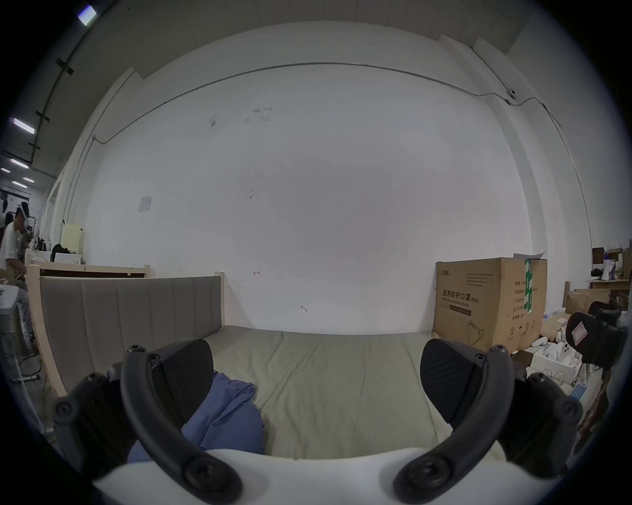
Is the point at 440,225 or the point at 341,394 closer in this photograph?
the point at 341,394

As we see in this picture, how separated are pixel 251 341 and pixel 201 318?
0.326 m

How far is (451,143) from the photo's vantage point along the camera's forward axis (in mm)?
1233

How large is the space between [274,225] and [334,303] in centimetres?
66.9

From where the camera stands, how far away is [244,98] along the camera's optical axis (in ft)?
4.608

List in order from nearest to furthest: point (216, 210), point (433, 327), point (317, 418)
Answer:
point (317, 418) → point (433, 327) → point (216, 210)

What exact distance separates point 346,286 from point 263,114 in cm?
164.5

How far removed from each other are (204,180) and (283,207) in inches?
30.80

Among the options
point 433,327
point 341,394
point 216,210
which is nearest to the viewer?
point 341,394

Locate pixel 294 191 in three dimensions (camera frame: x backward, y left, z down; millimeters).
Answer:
(-1272, 157, -441)

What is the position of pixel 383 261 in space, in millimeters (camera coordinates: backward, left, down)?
(-1192, -444, 51)

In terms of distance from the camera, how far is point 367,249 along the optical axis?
47.48 inches

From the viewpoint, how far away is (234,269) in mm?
1247

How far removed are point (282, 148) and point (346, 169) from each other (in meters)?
0.532

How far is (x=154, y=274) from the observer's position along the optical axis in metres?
1.286

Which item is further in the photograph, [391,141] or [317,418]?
[391,141]

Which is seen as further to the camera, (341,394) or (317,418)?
(341,394)

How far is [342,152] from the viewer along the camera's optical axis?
128.0cm

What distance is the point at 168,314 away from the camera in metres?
0.666

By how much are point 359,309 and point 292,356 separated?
21.93 inches

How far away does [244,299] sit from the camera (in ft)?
4.017

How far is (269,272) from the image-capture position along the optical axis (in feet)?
4.038

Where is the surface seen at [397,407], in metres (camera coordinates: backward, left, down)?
(-0.414, -0.251, 0.475)
